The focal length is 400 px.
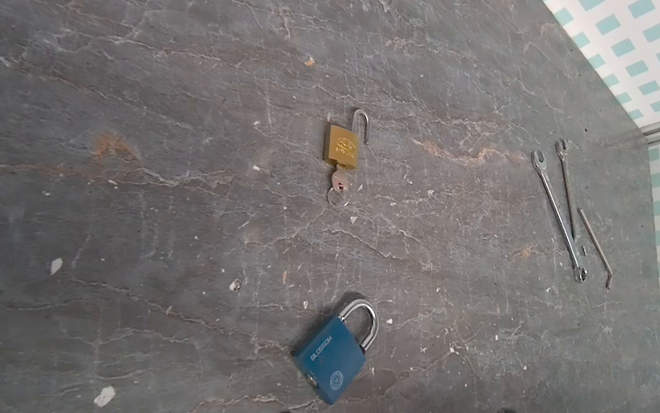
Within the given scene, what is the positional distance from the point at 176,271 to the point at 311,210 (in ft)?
0.295

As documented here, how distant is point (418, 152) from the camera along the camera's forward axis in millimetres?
343

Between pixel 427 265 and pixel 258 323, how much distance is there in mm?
149

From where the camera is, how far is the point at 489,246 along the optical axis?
374mm

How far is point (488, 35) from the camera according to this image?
443mm

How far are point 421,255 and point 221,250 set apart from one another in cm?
16.1

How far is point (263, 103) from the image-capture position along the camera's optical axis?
0.272m

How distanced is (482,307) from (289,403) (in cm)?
19.9

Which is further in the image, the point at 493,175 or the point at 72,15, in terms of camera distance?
the point at 493,175

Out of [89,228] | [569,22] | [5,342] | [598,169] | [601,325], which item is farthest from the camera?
[569,22]

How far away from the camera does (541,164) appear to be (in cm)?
45.1

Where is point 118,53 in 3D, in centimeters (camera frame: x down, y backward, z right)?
(-7.6, -23.2, -10.9)

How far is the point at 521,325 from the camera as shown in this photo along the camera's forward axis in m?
0.379

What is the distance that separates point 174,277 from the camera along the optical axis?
0.738ft

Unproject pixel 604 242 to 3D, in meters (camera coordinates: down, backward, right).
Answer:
(0.050, -0.523, 0.404)

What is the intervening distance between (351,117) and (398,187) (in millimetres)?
65

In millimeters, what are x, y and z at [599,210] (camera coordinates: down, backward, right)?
(6, -533, 404)

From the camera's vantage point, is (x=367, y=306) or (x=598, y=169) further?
(x=598, y=169)

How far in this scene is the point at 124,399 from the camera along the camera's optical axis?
204 mm

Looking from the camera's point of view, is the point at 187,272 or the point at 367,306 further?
the point at 367,306

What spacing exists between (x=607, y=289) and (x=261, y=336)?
0.500 meters

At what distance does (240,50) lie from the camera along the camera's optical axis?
0.886 ft

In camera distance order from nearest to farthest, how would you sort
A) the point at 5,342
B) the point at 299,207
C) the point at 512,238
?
the point at 5,342 < the point at 299,207 < the point at 512,238
